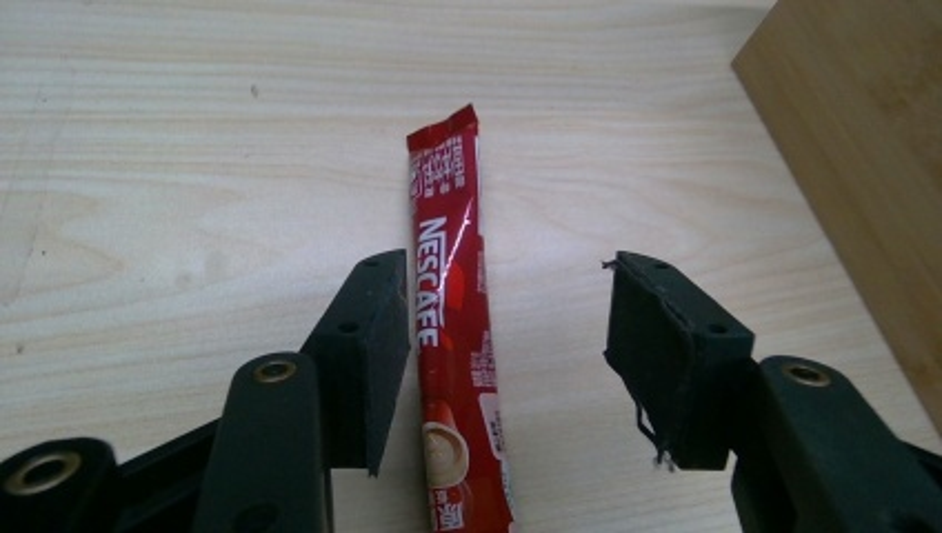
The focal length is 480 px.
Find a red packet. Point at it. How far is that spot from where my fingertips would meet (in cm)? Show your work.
Where the fingertips would meet: pixel (512, 298), depth ≈ 11.4 cm
Red packet: pixel (463, 436), depth ≈ 11.0 cm
Ahead = object depth − fingertip depth = 11.0 − 11.4 = -0.4 cm
Right of the fingertips ≈ -1.1 cm
Down from the fingertips ≈ 3.1 cm
Straight-line distance = √(ahead² + right² + down²) = √((-0.4)² + (-1.1)² + 3.1²) = 3.3 cm
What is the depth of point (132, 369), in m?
0.119
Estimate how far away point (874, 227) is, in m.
0.156
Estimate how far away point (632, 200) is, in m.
0.168
